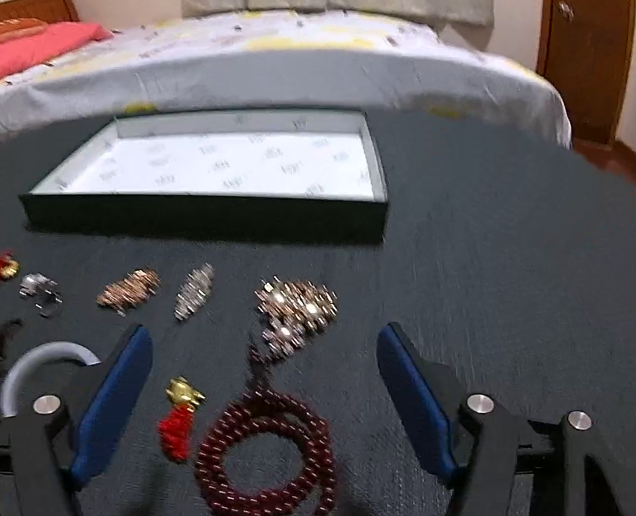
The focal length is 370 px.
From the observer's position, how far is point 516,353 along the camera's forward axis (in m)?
0.20

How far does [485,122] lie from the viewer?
0.56 m

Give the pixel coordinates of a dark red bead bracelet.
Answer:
(266, 461)

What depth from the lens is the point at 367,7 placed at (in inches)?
63.13

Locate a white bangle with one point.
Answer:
(48,358)

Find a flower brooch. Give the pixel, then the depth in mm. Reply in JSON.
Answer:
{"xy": [296, 307], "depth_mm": 215}

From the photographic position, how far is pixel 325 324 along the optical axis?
0.716 ft

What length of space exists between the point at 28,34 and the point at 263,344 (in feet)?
5.69

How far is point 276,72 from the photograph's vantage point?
0.60 m

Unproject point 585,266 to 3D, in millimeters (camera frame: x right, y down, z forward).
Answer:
(237, 11, 266)

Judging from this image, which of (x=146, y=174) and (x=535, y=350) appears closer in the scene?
(x=535, y=350)

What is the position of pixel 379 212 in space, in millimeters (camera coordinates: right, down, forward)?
(45, -32, 264)

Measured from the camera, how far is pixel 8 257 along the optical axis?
23.9cm

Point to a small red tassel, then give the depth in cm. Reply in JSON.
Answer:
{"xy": [181, 419], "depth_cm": 15.8}

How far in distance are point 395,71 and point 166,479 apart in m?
0.65

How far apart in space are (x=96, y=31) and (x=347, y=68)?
4.919 feet

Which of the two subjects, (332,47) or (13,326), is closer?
(13,326)

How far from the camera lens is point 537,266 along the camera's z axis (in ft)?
0.87

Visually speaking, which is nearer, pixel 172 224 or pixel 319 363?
pixel 319 363

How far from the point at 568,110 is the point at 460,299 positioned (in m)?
2.43

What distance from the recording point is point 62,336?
0.641ft
